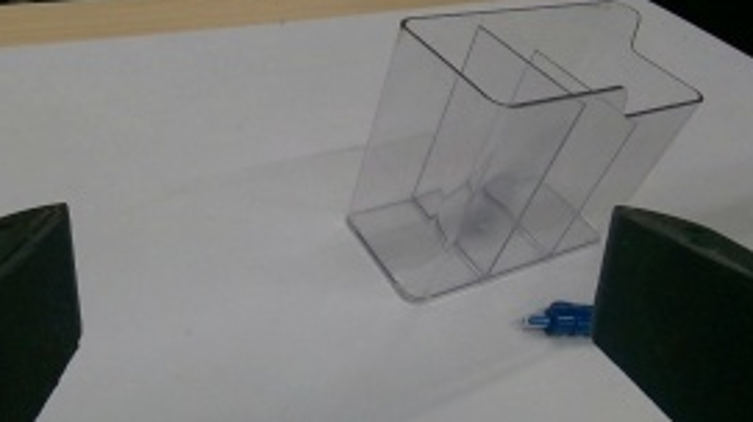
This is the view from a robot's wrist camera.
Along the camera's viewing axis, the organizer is 20 centimeters out.
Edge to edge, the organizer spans 13 centimeters.
